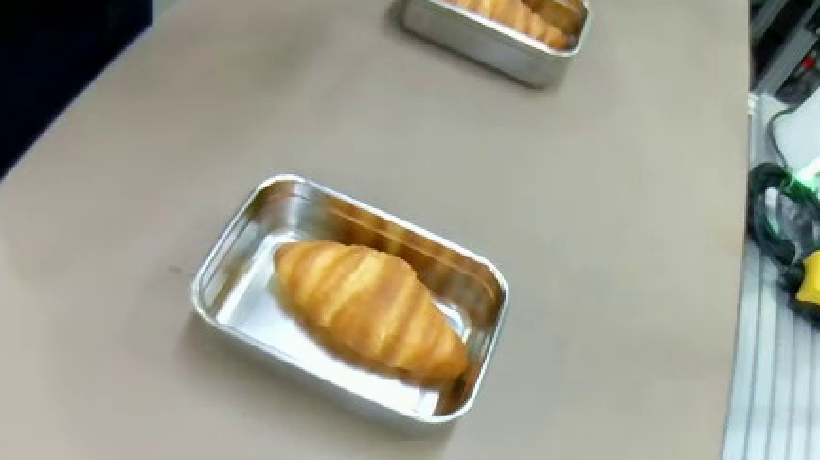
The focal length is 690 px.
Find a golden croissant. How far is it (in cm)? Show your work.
Pixel: (364, 301)
Edges: (276, 275), (458, 335)
Apparent size = √((458 − 276)² + (335 − 275)²) = 192 px
True size ≈ 12.9 cm
Depth = focal length × true size ÷ apparent size = 690 × 12.9 ÷ 192 = 46.4 cm
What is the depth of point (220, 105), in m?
0.536
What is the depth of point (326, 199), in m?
0.455
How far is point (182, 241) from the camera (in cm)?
46.9
